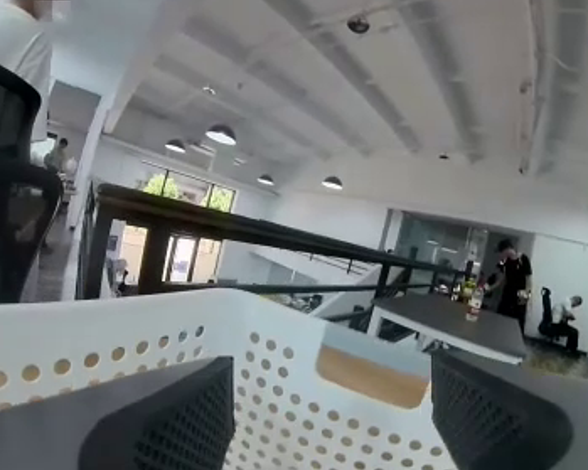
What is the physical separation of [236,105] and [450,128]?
497.4 cm

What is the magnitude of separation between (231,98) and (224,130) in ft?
6.854

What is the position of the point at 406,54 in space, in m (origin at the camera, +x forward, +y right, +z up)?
(3.008, 1.564, 2.680)

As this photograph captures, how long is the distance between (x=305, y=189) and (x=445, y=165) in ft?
14.581

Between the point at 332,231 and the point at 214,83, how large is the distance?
494.0 centimetres

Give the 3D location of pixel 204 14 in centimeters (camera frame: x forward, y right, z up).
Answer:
(324.6, -154.4, 345.8)

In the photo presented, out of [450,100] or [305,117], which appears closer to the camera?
[450,100]

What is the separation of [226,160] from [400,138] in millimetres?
4893

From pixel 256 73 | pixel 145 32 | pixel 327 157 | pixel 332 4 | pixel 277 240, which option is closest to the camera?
pixel 277 240

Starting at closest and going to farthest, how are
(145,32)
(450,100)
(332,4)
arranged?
(145,32), (332,4), (450,100)

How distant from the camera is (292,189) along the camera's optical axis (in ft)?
28.547

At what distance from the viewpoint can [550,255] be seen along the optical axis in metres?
3.728

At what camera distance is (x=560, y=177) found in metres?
3.610

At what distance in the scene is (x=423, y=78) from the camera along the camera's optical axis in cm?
337.5

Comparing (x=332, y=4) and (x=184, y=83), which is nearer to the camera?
(x=332, y=4)

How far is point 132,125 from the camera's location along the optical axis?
613.6 cm

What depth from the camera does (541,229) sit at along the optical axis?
3879 mm

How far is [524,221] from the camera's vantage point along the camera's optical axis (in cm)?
415.8

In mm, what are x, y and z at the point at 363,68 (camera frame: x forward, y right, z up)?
(3769, 1099, 2881)

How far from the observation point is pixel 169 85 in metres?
5.225

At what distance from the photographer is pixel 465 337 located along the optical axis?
1.041 meters

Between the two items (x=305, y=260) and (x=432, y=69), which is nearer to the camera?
(x=432, y=69)

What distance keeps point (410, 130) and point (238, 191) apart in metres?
5.175
